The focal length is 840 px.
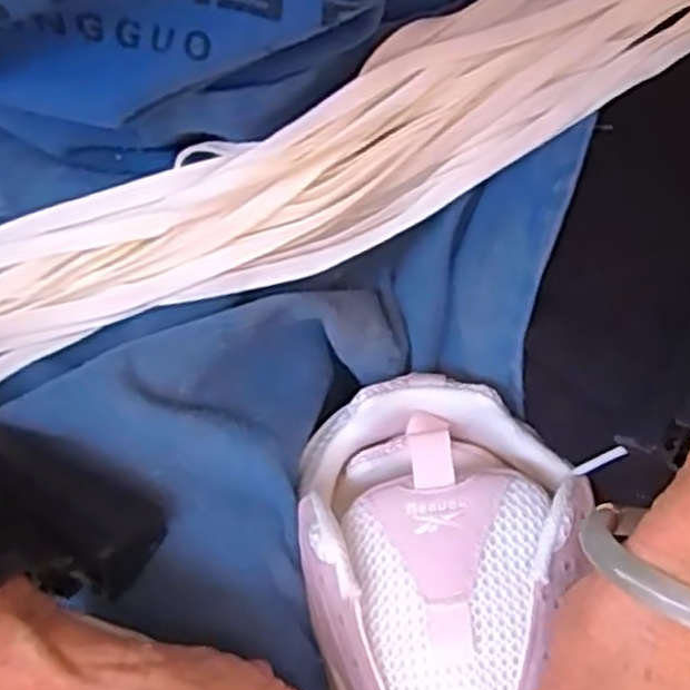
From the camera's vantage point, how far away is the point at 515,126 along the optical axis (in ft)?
1.083

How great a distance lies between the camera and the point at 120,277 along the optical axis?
0.329 m

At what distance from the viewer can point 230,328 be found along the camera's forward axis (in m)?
0.325

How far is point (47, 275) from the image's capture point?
327 millimetres

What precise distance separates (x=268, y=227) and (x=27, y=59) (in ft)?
0.296

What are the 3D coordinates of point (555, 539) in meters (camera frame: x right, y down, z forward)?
(0.075, 0.069, 0.284)

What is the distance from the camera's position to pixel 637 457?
278 mm

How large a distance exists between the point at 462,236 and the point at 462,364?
0.180ft

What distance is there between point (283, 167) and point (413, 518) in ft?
0.447

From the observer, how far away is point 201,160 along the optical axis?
324mm

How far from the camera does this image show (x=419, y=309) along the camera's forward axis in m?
0.369

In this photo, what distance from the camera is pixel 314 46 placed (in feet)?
0.993

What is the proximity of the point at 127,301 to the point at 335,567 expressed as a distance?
0.125 metres

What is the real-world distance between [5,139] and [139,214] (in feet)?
0.213

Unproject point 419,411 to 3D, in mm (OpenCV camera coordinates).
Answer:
(31, 28, 341)

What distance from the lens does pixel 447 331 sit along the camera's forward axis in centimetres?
36.4

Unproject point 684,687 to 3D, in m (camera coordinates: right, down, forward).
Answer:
(0.089, 0.089, 0.199)
